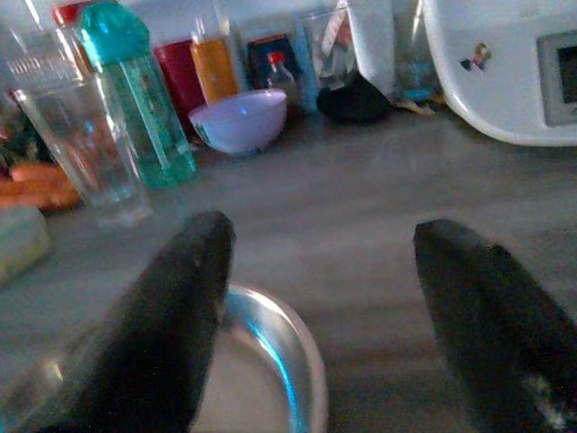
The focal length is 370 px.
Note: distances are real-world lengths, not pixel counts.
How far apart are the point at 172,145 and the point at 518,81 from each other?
0.339m

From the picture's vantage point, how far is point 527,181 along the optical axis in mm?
273

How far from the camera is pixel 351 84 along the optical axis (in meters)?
0.498

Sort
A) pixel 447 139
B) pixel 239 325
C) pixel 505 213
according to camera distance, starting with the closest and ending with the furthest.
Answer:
pixel 239 325, pixel 505 213, pixel 447 139

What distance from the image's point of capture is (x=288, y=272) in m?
0.236

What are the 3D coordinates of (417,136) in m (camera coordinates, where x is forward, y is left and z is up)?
(0.403, -0.141, 0.083)

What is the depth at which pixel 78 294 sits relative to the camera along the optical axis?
263mm

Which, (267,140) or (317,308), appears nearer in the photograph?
(317,308)

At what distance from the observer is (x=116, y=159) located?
338 mm

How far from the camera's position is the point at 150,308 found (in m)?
0.061

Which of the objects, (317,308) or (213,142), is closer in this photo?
(317,308)

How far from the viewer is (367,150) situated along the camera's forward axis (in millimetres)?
399

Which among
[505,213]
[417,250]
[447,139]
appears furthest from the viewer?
[447,139]

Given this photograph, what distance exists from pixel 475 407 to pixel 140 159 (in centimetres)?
39.1

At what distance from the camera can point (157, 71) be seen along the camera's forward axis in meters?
0.391

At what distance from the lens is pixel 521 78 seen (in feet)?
0.947

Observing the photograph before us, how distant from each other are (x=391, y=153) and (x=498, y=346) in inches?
12.95

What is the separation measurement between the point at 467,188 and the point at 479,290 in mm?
240

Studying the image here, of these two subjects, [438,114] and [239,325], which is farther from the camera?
[438,114]

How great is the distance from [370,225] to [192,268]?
21.1 cm

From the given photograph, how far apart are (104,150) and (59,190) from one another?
0.481 ft

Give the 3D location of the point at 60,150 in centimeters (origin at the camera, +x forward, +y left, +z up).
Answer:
(32.5, 20.6, 5.6)

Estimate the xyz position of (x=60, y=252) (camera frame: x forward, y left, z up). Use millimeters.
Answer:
(327, 207, -36)
